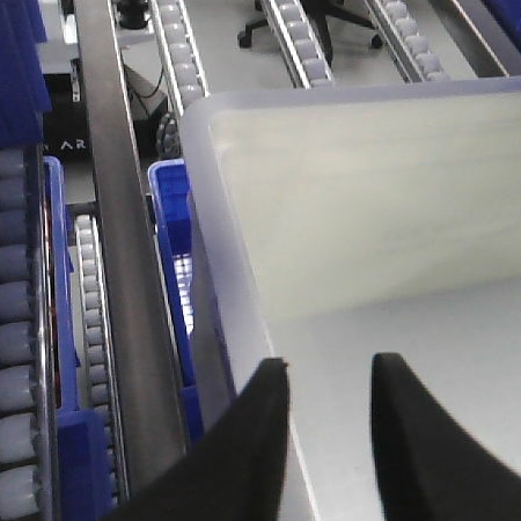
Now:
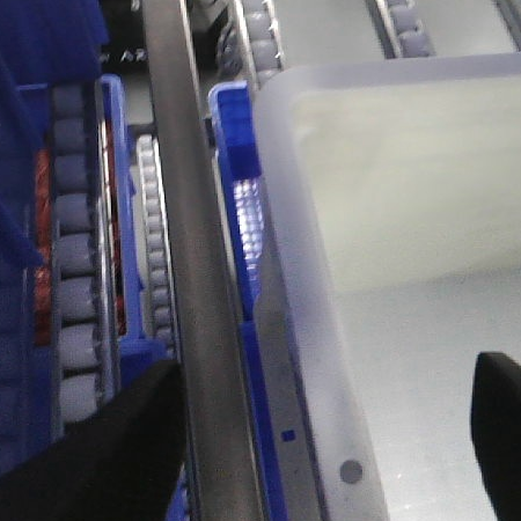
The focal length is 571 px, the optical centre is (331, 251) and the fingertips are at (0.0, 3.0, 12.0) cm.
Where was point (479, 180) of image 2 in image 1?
[383, 199]
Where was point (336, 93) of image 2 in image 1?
[250, 112]
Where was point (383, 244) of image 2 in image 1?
[306, 266]
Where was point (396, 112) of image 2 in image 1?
[305, 132]
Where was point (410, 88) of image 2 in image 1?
[315, 110]
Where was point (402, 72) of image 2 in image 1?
[309, 97]
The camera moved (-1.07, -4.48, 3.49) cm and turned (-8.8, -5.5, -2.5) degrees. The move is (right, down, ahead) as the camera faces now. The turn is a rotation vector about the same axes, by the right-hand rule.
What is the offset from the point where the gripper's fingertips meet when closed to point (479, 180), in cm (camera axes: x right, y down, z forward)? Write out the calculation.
Match in image 1: (383, 199)
Lens distortion: small
Without the rotation = (383, 199) rotated by (8.8, 5.5, 2.5) degrees = (445, 111)
Disparity in y = 111 − 180 = -69 px
Pixels from centre = 111 − 251 = -140 px
Depth = (focal length × move down − pixels from centre × move ahead) / disparity = (571 × (-4.48) − (-140) × 3.49) / (-69) = (-2558.08 − (-488.6)) / (-69) = -2069.48 / (-69) = 30.0 cm
Right of the camera = (x − centre x) × depth / focal length = (479 − 331) × 30.0 / 571 = 7.8 cm
Down from the camera = (y − centre y) × depth / focal length = (180 − 251) × 30.0 / 571 = -3.7 cm
From the fingertips = (right, down, depth) − fingertips = (7.8, -3.7, 30.0) − (0.0, 3.0, 12.0) = (7.8, -6.7, 18.0) cm
Between the fingers? no
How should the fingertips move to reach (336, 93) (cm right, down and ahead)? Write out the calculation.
Match in image 1: (250, 112)
Lens distortion: small
Without the rotation = (250, 112) rotated by (8.8, 5.5, 2.5) degrees = (311, 14)
Disparity in y = 14 − 93 = -79 px
Pixels from centre = 14 − 251 = -237 px
Depth = (focal length × move down − pixels from centre × move ahead) / disparity = (571 × (-4.48) − (-237) × 3.49) / (-79) = (-2558.08 − (-827.13)) / (-79) = -1730.95 / (-79) = 21.9 cm
Right of the camera = (x − centre x) × depth / focal length = (336 − 331) × 21.9 / 571 = 0.2 cm
Down from the camera = (y − centre y) × depth / focal length = (93 − 251) × 21.9 / 571 = -6.1 cm
From the fingertips = (right, down, depth) − fingertips = (0.2, -6.1, 21.9) − (0.0, 3.0, 12.0) = (0.2, -9.1, 9.9) cm
Between the fingers? no
